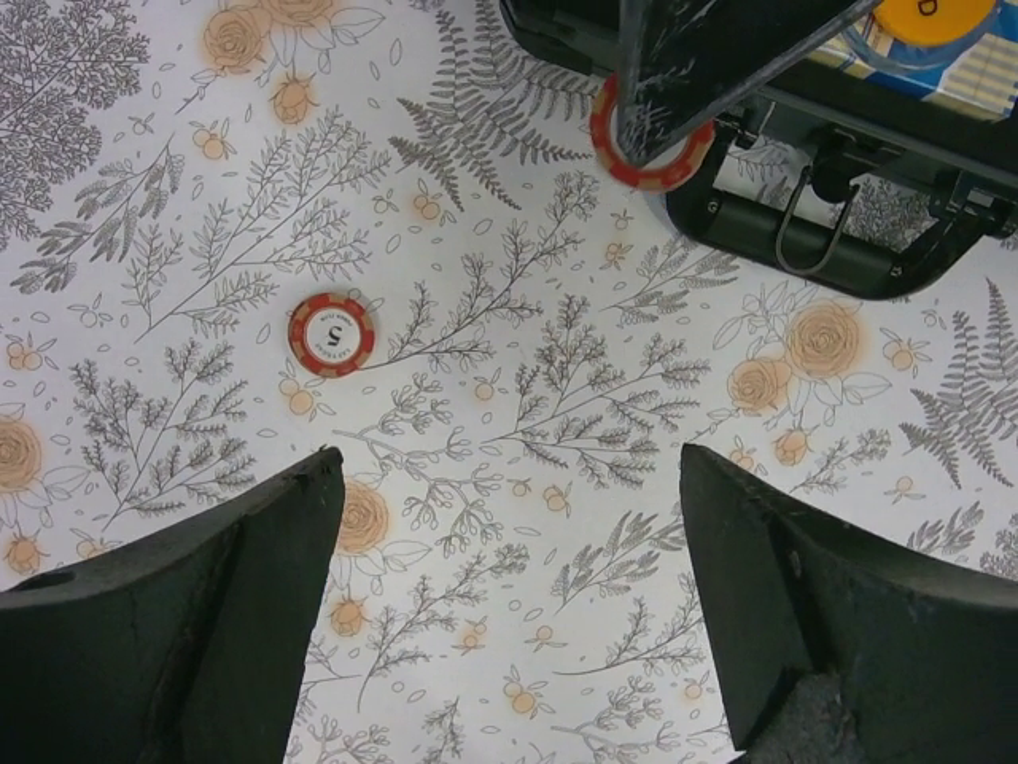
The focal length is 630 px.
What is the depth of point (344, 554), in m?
0.328
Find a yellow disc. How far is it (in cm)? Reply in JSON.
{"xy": [920, 23], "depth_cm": 22.9}
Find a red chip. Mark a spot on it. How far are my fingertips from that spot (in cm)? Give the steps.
Where the fingertips would meet: pixel (509, 466), depth ≈ 14.9 cm
Red chip: pixel (330, 325), depth ≈ 30.1 cm
Ahead = object depth − fingertip depth = 30.1 − 14.9 = 15.2 cm
Right of the fingertips ≈ -8.9 cm
Down from the fingertips ≈ -4.8 cm
Total distance = √(ahead² + right² + down²) = √(15.2² + (-8.9)² + (-4.8)²) = 18.3 cm
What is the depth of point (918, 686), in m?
0.062
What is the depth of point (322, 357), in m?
0.302
